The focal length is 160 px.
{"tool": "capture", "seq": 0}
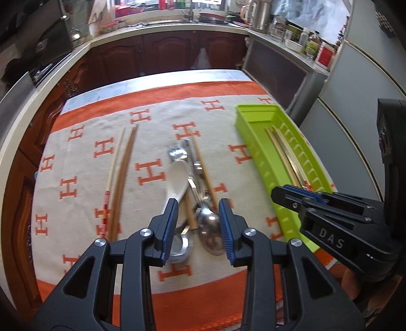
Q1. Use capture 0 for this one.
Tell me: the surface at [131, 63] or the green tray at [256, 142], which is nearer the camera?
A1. The green tray at [256, 142]

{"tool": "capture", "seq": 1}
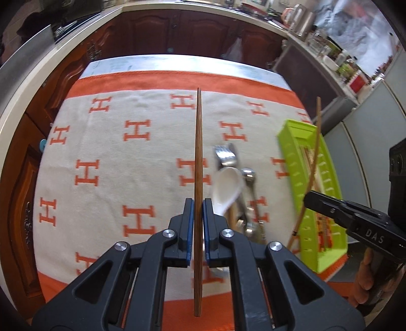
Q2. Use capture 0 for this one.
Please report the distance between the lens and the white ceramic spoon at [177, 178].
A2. Approximately 23.5 cm

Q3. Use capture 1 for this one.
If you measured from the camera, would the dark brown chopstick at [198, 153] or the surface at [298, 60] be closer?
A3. The dark brown chopstick at [198, 153]

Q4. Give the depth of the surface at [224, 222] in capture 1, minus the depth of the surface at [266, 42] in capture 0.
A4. -58.3 cm

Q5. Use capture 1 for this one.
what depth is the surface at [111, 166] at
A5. Approximately 21.5 cm

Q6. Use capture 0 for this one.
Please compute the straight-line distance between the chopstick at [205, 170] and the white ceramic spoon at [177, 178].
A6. Approximately 4.6 cm

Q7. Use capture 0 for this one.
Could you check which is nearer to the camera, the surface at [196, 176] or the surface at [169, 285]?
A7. The surface at [169, 285]

